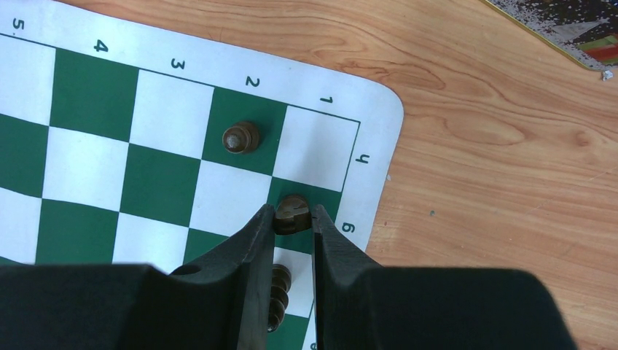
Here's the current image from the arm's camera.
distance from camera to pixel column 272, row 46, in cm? 15.3 cm.
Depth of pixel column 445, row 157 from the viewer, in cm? 16.4 cm.
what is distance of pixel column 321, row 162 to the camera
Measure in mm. 161 mm.
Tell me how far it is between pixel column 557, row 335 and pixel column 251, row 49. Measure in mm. 153 mm.
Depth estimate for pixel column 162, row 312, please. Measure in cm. 3.7 cm.
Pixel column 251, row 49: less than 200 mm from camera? Yes.
